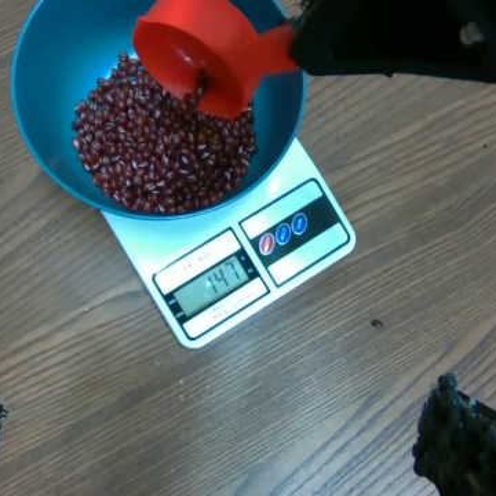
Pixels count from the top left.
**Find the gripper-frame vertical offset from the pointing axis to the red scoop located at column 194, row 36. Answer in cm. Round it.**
up: 7 centimeters

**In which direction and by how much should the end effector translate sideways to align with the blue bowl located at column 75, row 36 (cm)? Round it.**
left: 9 centimeters

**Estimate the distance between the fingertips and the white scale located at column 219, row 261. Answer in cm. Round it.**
23 centimeters

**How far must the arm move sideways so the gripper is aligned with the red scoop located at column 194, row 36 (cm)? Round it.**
left: 1 centimeter

